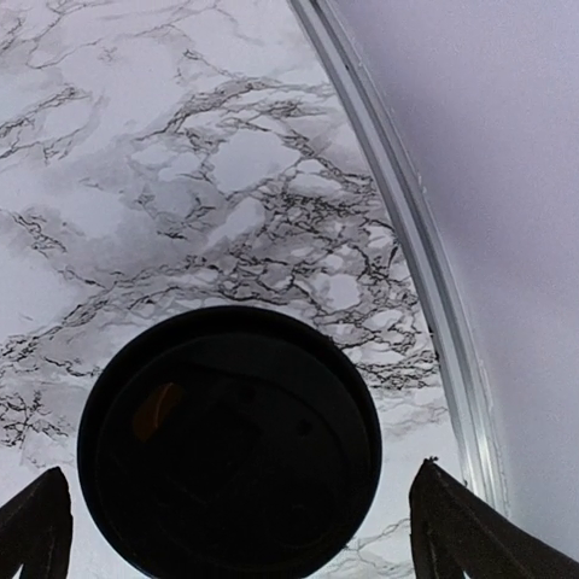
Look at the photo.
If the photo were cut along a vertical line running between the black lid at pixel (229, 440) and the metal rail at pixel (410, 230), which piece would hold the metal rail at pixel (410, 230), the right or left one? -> right
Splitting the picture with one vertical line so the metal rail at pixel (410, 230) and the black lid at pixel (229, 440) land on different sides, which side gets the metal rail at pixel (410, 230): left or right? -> right
